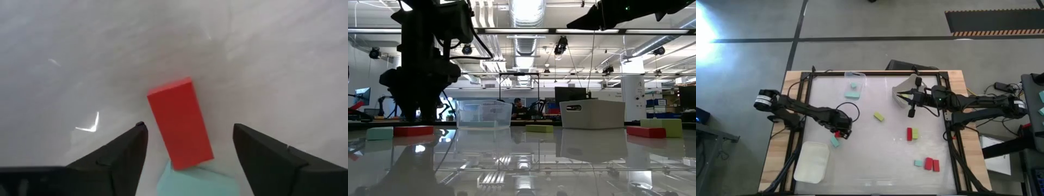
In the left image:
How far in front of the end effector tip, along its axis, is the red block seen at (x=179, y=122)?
0.7 centimeters
